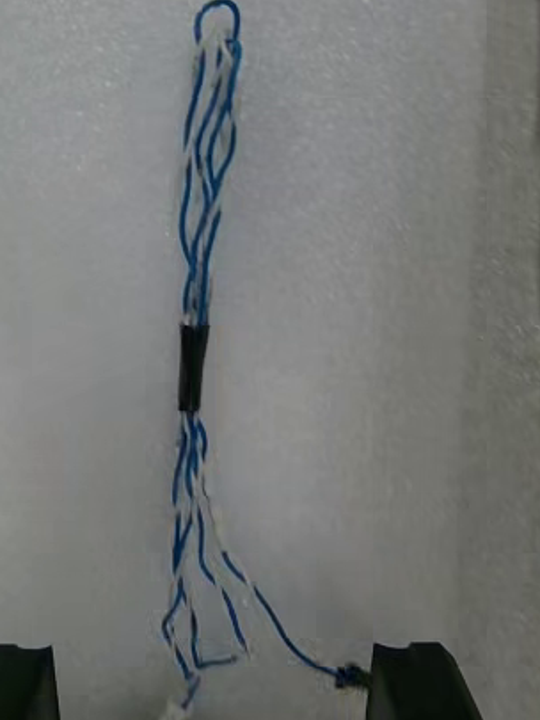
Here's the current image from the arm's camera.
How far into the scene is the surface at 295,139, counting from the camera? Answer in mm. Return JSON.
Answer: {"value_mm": 135}
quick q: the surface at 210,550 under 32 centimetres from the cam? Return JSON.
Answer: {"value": true}
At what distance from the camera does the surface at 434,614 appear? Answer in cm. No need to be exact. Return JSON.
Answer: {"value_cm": 18}
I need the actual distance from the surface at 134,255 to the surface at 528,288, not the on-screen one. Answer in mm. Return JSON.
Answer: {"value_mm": 82}
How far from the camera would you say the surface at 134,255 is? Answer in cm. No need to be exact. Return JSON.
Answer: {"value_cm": 14}
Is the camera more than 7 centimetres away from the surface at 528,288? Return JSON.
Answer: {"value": true}
